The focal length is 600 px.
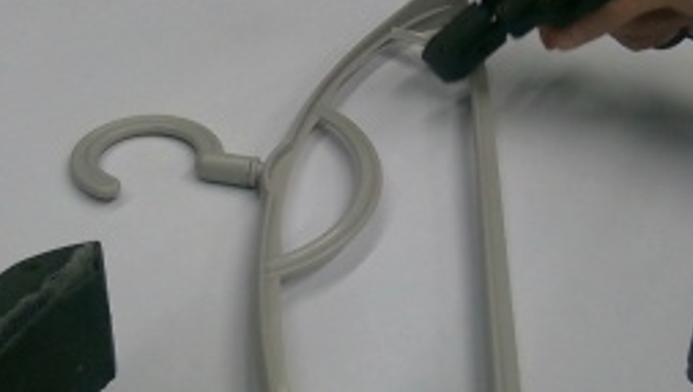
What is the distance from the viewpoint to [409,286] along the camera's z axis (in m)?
0.246

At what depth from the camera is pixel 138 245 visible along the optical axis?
24.5cm

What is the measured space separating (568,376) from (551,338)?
0.017 m

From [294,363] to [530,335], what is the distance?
0.309 ft

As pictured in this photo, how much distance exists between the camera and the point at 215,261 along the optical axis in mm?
243

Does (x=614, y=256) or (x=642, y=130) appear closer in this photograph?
(x=614, y=256)

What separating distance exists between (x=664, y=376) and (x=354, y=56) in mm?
242

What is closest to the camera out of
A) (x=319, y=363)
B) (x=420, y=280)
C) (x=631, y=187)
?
(x=319, y=363)

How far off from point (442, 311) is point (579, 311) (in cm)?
5.9

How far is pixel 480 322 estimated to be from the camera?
0.236 metres

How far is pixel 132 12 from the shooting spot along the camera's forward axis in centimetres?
39.1

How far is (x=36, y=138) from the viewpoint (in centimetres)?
28.6

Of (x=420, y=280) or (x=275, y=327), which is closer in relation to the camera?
(x=275, y=327)

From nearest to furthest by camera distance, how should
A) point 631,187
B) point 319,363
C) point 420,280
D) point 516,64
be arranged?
point 319,363 → point 420,280 → point 631,187 → point 516,64

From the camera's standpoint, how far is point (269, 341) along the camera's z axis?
211mm

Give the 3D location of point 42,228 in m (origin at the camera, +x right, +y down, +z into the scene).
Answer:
(-0.125, 0.014, 0.244)

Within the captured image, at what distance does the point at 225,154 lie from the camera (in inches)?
11.17

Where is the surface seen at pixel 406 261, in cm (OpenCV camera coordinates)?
(2.6, 2.9, 25.7)

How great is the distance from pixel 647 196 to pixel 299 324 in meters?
0.203

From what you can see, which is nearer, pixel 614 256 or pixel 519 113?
pixel 614 256

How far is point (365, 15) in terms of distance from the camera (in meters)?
0.431

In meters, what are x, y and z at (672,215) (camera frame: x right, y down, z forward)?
(0.166, 0.010, 0.301)

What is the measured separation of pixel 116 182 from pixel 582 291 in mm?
209
